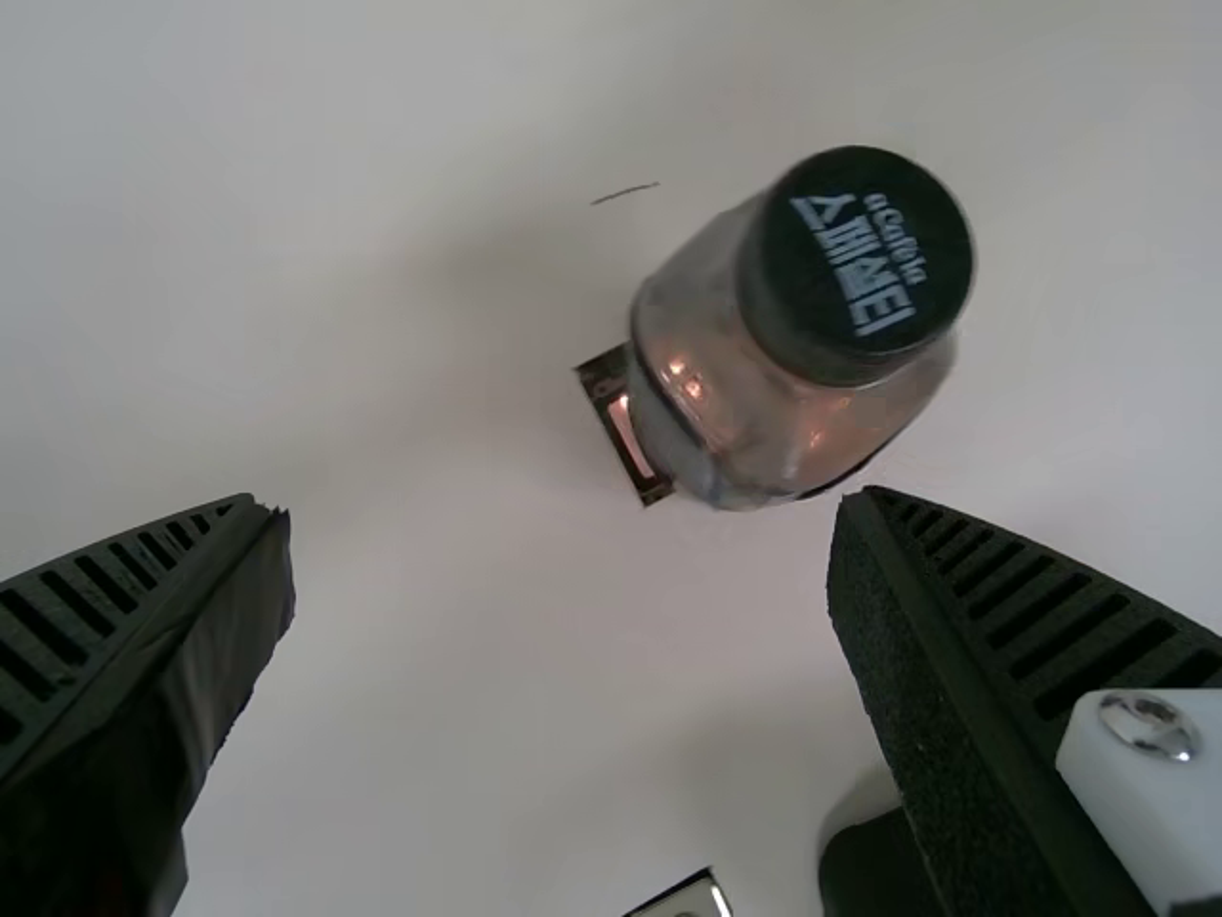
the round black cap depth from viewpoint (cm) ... 12.8
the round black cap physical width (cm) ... 4.2
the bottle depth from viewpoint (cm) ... 12.9
